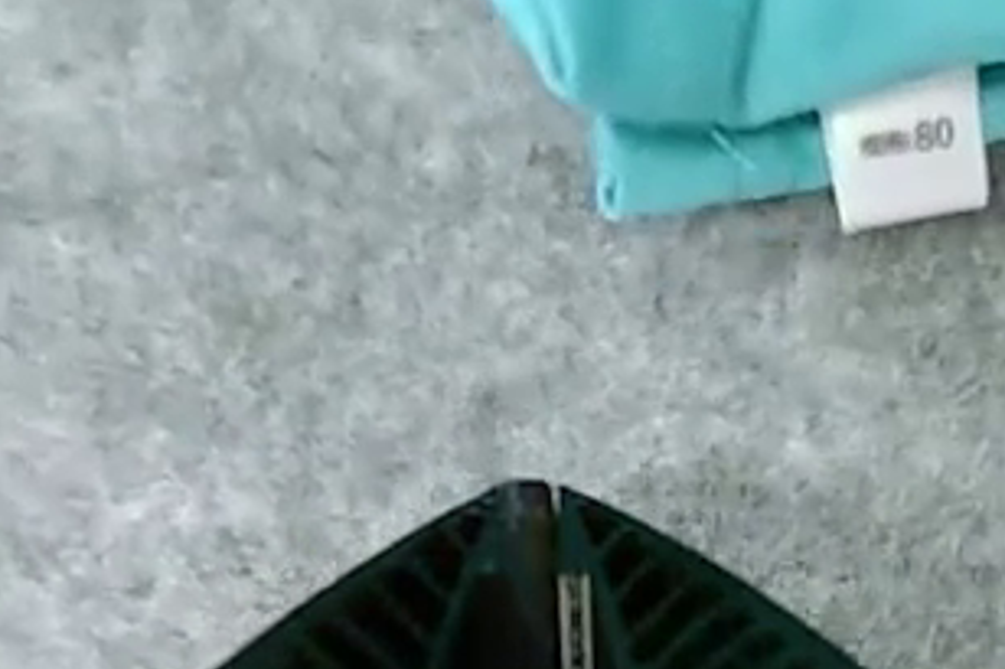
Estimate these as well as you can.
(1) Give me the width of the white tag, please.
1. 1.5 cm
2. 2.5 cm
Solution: 1
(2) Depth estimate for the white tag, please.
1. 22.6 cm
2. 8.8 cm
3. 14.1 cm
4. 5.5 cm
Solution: 3
